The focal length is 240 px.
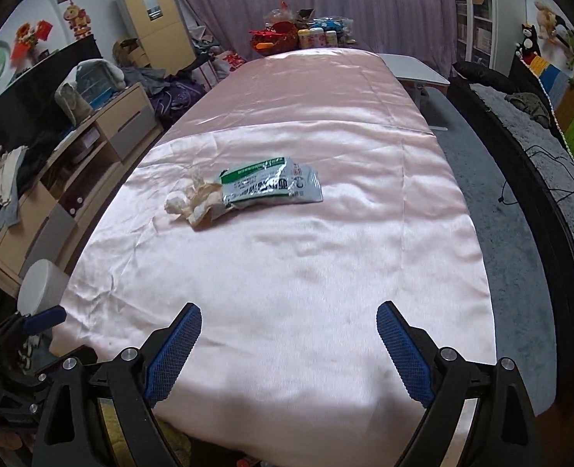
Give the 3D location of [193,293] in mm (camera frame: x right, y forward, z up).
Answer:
(-87, 205, -55)

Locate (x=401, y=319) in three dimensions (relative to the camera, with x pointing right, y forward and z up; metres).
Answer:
(0.049, 0.089, -0.036)

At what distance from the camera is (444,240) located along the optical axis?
0.607 ft

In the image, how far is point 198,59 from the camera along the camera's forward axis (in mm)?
1640

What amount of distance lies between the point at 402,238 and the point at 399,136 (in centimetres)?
17.2

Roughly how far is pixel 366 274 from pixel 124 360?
0.174 m

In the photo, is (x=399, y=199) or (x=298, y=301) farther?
(x=399, y=199)

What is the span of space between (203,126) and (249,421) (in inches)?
18.74

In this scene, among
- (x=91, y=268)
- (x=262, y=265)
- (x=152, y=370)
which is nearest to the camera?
(x=152, y=370)

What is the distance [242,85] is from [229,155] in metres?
0.379

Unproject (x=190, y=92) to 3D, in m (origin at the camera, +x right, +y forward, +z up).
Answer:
(-0.762, 1.544, 1.128)

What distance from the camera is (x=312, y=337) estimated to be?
16.2cm

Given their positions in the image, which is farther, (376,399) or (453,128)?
(453,128)

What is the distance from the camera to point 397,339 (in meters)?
0.084

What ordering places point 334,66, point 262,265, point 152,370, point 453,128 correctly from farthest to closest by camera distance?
point 453,128, point 334,66, point 262,265, point 152,370

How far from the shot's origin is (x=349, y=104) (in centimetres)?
36.7

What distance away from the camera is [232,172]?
267mm

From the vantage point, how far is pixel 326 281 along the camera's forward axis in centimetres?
18.8

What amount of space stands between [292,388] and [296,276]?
0.090 metres

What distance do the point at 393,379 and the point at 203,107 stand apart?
2.071ft

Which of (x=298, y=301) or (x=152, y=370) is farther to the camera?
(x=298, y=301)

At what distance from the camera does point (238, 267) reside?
213mm

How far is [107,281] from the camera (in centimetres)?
23.5
